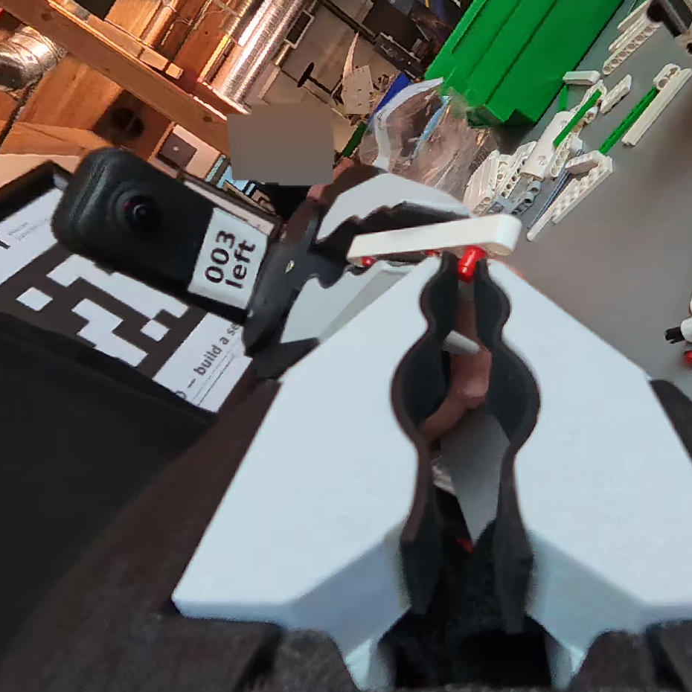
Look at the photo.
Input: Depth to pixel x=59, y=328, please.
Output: Roughly 61.1 cm from the viewpoint.
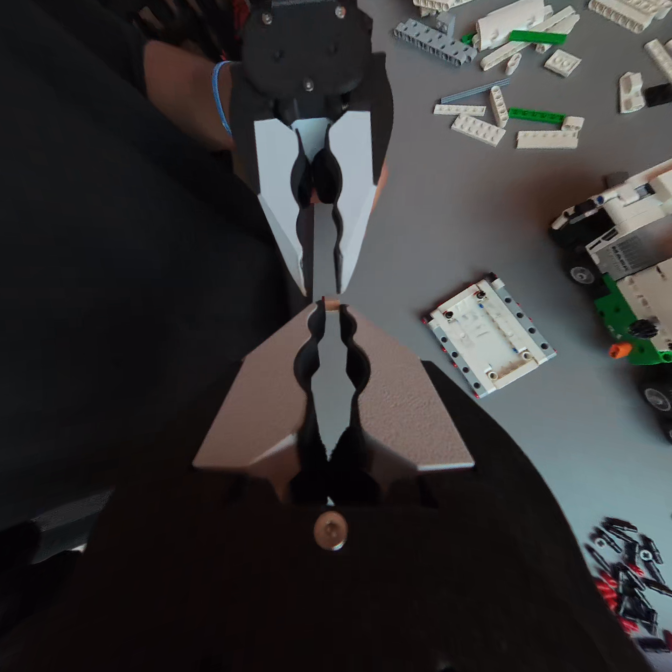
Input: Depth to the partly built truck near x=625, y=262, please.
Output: Roughly 19.0 cm from the viewpoint.
